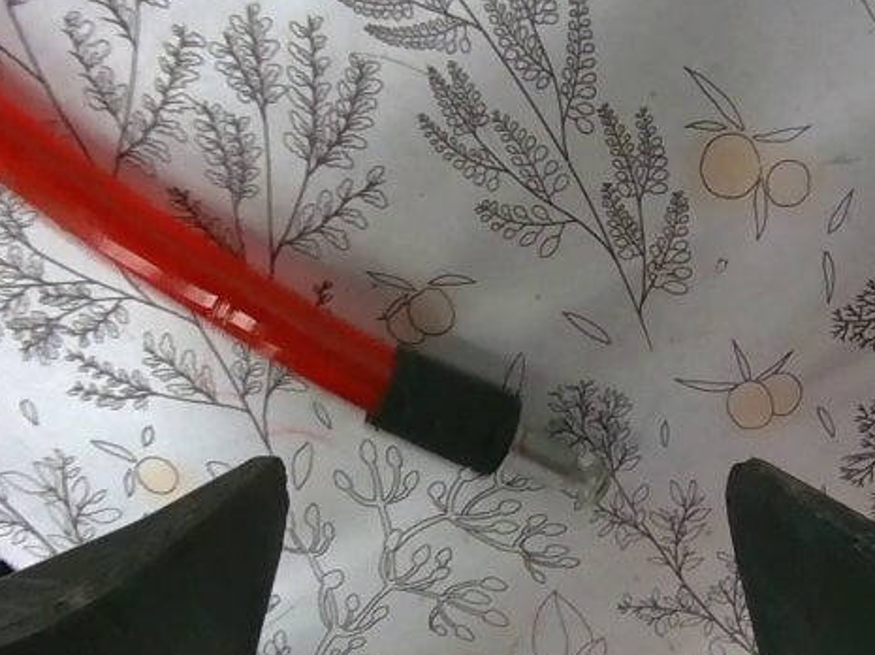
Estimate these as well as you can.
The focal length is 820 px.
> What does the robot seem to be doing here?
Reaching for a red tube or cable
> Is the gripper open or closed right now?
Open
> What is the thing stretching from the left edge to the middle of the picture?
A red tube or cable with a black end
> From the camera, how far is the spot near (552, 456), in cm?
Approximately 16.8cm.
> If the jaws kept going straight ahead, would they pass within 3cm of the spot near (552, 456)? Reply YES or NO.
YES.
